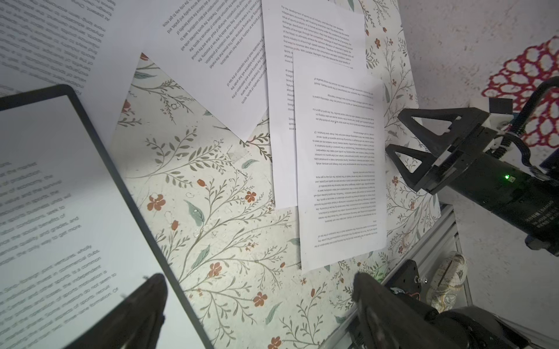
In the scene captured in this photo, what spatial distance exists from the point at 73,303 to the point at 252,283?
170mm

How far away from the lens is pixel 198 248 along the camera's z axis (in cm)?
21.7

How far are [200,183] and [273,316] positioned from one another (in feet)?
0.626

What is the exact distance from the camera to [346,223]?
0.322m

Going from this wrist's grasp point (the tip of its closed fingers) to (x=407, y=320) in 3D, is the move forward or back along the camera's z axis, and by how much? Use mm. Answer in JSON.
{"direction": "back", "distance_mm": 31}

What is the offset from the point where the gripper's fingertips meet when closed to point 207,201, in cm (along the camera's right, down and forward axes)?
(-6.2, -2.0, 12.8)

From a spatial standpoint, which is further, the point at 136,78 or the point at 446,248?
the point at 446,248

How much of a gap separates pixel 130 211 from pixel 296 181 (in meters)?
0.197

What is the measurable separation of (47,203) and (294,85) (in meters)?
0.291

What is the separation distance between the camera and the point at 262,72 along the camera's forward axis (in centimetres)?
25.7

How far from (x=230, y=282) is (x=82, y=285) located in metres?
0.137

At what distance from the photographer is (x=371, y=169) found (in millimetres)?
357

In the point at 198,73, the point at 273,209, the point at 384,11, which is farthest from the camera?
the point at 384,11

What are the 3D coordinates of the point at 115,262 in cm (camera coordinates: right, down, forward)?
(-13.6, 7.8, 18.2)

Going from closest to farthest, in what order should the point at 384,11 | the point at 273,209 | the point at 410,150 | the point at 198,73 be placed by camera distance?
the point at 198,73 → the point at 273,209 → the point at 410,150 → the point at 384,11

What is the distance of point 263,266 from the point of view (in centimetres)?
25.2

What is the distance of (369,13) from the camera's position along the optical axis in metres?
0.364

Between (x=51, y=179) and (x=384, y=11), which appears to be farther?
(x=384, y=11)

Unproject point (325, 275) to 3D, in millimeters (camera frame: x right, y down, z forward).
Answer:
(97, 148, 301)

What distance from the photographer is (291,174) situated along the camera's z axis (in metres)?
0.275

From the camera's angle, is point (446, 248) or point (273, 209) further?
point (446, 248)

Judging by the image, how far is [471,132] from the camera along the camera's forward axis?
243 mm

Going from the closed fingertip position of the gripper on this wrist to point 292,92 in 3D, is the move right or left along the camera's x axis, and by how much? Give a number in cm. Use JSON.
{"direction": "right", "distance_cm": 4.3}

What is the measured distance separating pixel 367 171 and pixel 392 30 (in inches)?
11.16

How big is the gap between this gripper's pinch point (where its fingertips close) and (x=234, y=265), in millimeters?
155

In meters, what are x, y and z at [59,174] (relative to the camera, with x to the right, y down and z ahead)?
(-0.172, 0.001, 0.166)

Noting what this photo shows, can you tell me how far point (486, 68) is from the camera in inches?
15.03
